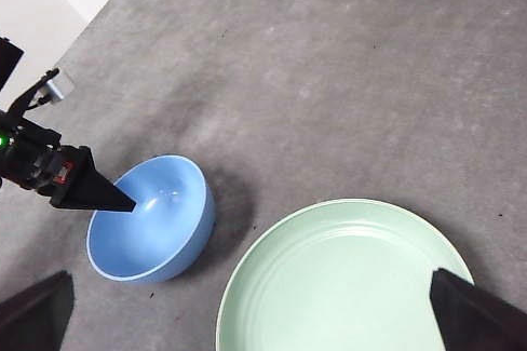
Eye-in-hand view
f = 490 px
Q1. Which way must the plate at (341, 322) move to reach the bowl at (157, 223), left or right?
A: right
B: left
A1. B

Q2. Which way, up or down in the image, would the plate at (341, 322) have to slide to end up at the bowl at (157, 223)?
A: up
B: down
A2. A

Q3. In the direction the gripper is pointing, would moving 500 millimetres leave the fingertips short of the plate at (341, 322)?
A: No
B: Yes
A3. A

